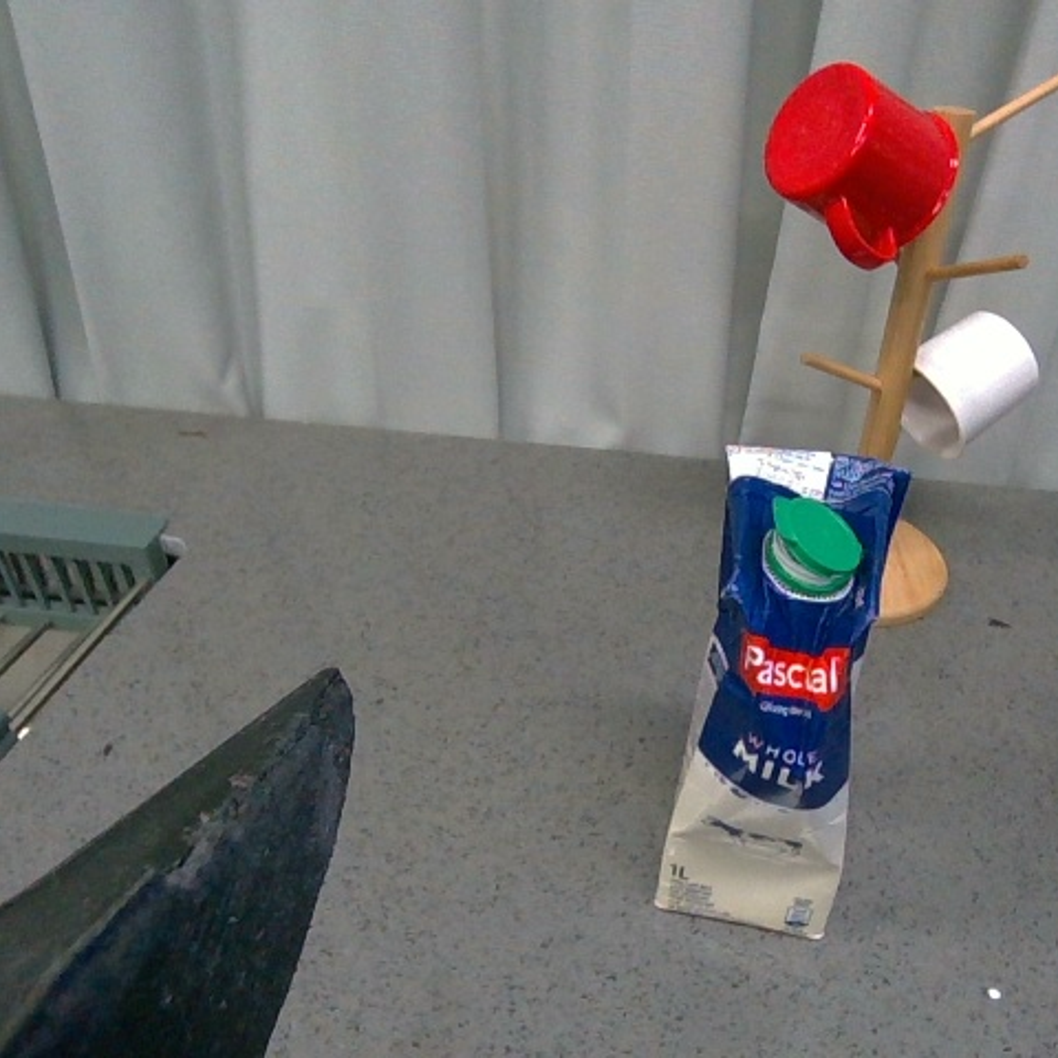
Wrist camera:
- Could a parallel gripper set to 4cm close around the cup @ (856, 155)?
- nope
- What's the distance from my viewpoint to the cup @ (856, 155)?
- approx. 39.2cm
